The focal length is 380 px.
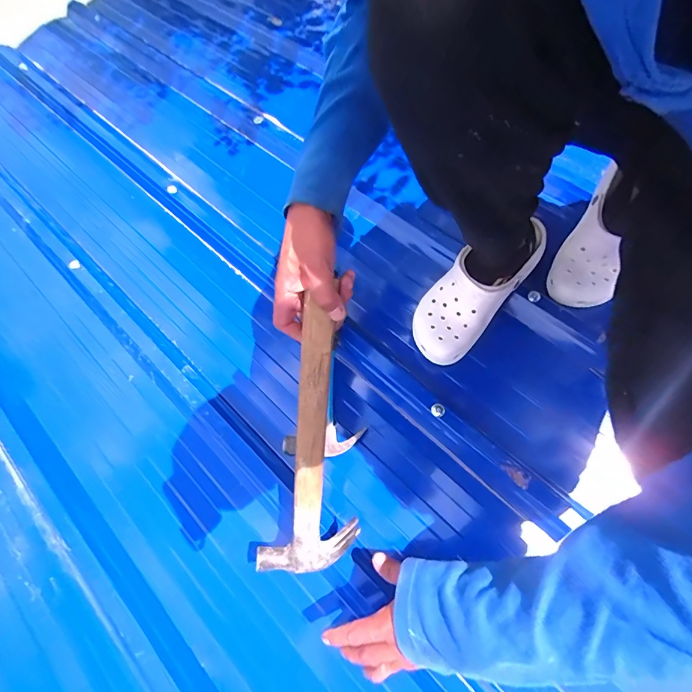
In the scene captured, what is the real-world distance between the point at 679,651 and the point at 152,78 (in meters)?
1.372

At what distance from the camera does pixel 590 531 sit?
31.1 cm

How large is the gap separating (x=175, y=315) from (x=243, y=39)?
0.762 m

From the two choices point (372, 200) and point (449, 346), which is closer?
point (449, 346)

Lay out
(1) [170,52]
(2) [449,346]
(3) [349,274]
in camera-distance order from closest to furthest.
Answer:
(3) [349,274]
(2) [449,346]
(1) [170,52]

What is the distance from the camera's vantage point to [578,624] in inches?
10.94

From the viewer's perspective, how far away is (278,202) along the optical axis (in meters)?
0.928

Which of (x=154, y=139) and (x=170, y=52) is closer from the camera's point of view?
(x=154, y=139)

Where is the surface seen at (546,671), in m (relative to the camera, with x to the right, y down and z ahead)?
(0.157, 0.255, 0.295)

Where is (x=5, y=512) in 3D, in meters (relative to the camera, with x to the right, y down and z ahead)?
(-0.535, 0.261, 0.591)

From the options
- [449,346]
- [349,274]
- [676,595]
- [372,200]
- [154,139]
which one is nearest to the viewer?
[676,595]

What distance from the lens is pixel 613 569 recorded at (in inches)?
10.99

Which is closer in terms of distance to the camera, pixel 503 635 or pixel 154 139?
pixel 503 635

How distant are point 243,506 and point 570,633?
43.2 centimetres

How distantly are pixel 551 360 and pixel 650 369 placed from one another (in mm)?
333

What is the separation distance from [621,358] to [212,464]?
56.0 cm

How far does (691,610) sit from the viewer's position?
0.237 m

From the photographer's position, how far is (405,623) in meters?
0.360

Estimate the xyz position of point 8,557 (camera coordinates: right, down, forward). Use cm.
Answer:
(-50.4, 31.6, 56.3)

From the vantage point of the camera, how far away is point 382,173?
2.499 ft

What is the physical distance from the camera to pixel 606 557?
28.7 cm

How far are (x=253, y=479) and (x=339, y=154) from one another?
46.0 centimetres

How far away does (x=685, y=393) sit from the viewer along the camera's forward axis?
12.00 inches
